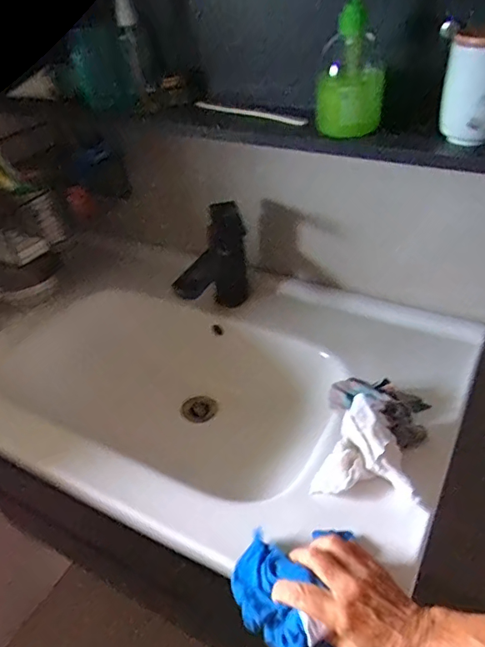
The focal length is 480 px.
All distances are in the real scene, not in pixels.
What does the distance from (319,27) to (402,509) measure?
539 millimetres

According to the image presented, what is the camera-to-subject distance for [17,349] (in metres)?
0.80

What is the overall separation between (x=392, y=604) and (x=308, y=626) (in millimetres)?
75

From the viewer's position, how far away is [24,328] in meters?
0.80

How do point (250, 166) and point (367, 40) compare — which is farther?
point (250, 166)

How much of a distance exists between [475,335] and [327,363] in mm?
219

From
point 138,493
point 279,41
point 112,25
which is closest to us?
point 138,493

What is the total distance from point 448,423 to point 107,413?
1.811 feet

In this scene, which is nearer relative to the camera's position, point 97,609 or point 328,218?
point 328,218

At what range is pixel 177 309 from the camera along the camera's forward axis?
2.756 feet

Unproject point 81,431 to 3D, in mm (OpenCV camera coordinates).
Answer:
(-279, 188, 824)

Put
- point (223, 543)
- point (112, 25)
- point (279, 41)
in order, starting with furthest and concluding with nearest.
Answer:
point (112, 25), point (279, 41), point (223, 543)

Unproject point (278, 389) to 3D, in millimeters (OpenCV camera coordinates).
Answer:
(60, 110, 783)

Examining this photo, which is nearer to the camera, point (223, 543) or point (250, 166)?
point (223, 543)

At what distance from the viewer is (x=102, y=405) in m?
0.84

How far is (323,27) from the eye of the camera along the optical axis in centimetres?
54.4

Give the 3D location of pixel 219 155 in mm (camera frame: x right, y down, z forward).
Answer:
(-36, -260, 765)

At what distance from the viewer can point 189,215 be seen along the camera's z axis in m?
0.87

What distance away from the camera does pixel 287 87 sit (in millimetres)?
637

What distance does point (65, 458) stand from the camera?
1.967 feet

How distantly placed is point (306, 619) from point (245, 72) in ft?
2.17

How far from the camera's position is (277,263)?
2.661 feet

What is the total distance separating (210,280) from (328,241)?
204 mm
